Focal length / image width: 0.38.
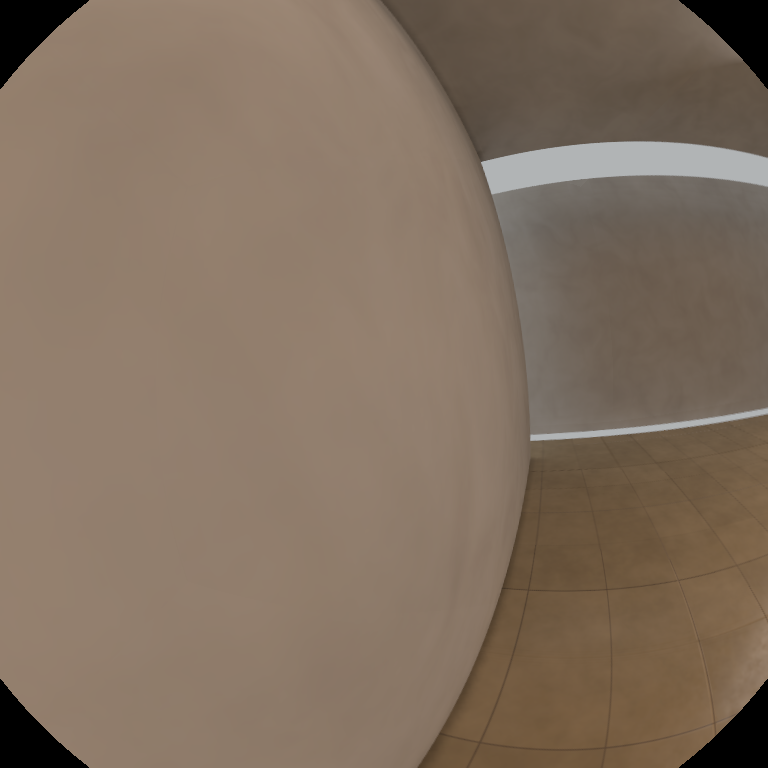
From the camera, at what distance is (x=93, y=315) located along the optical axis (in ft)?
0.219

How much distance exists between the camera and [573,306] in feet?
8.669

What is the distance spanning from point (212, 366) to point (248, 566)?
3.90 inches

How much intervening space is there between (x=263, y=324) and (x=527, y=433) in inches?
85.73

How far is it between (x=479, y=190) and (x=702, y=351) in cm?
317.1

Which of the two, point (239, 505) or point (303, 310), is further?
point (303, 310)

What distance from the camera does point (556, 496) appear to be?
153.6 cm

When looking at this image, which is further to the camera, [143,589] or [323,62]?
[323,62]

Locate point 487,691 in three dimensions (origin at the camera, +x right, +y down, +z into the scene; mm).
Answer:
(289, 857, 446)

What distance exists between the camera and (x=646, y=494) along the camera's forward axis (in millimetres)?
1169

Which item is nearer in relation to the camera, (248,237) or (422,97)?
(248,237)

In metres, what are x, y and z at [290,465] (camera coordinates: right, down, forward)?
(-0.051, 0.044, 0.149)

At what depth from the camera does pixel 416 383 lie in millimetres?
297

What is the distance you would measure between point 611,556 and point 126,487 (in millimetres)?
1516

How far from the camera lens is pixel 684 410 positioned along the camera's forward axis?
2.009 metres

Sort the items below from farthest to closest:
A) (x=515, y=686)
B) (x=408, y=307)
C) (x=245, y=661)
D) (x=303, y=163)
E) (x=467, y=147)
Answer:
(x=467, y=147) > (x=515, y=686) > (x=408, y=307) > (x=303, y=163) > (x=245, y=661)

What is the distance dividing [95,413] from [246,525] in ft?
0.282

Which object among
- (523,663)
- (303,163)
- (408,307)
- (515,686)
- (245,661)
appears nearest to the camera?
(245,661)

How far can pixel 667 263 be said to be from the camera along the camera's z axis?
1.944 m

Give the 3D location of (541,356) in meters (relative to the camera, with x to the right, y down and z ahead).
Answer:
(1.741, -0.304, 2.895)

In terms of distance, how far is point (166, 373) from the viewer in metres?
0.095

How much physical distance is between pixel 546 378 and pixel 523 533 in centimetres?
213.0

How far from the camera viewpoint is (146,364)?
0.087 m
